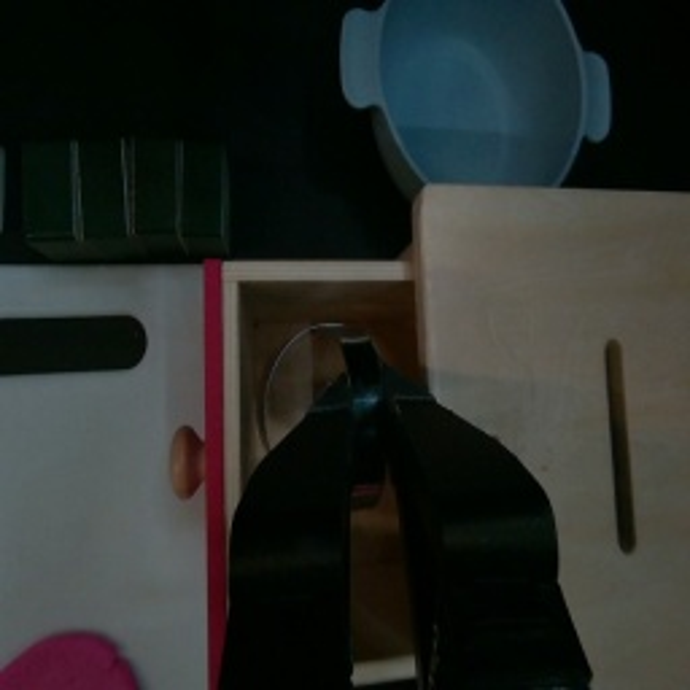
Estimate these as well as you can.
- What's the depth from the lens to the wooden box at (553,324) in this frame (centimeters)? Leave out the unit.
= 16.9
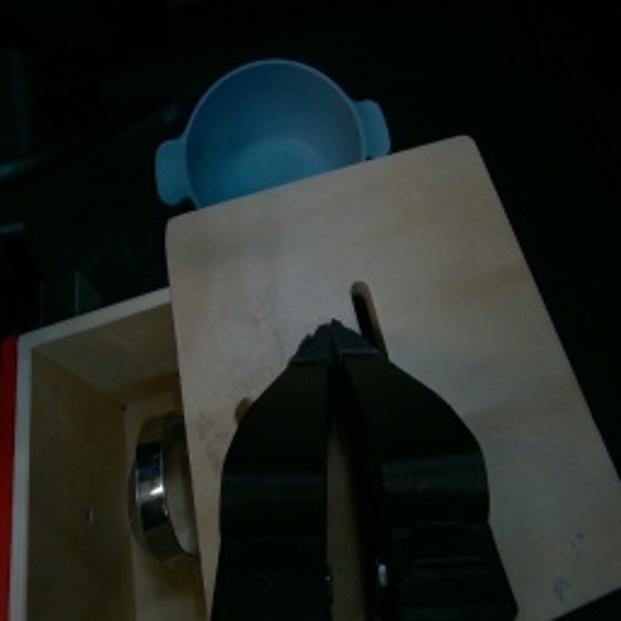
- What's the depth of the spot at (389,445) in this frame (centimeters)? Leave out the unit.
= 7.5
